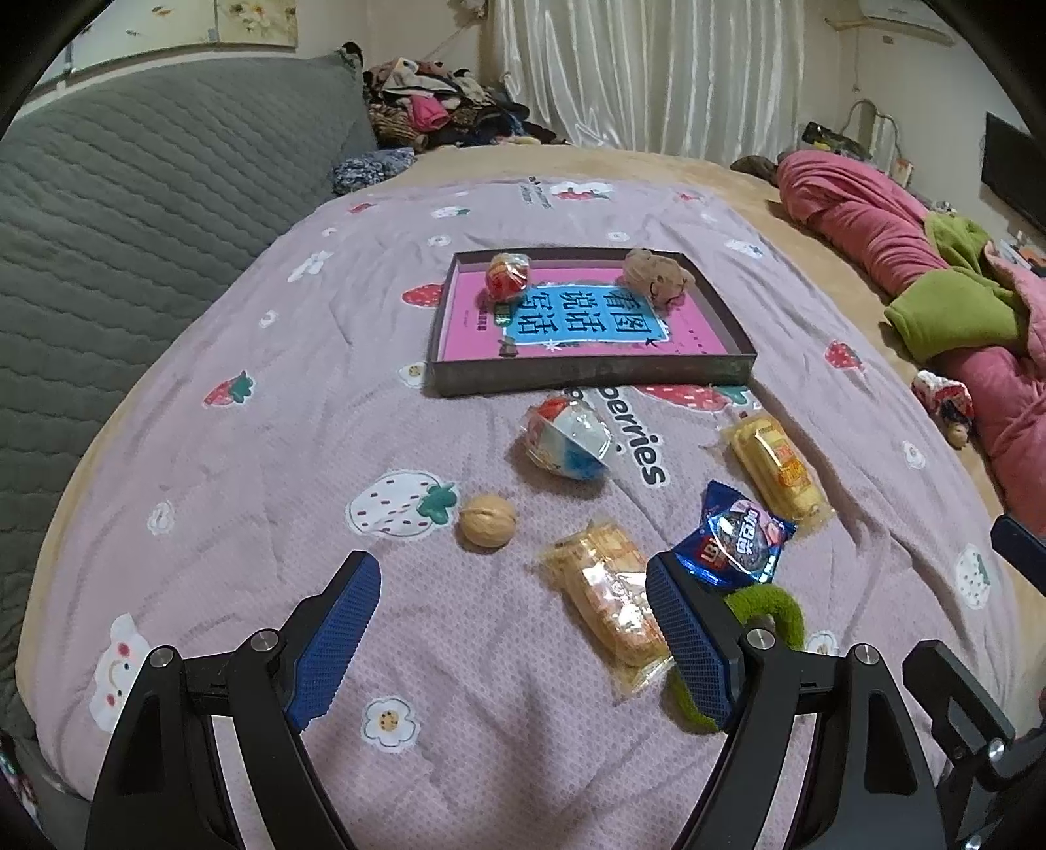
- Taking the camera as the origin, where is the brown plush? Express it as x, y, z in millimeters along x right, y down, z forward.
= [156, -192, 402]
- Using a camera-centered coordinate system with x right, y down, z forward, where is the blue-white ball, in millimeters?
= [32, -5, 250]
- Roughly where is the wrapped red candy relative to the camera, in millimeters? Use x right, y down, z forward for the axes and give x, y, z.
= [-9, -182, 399]
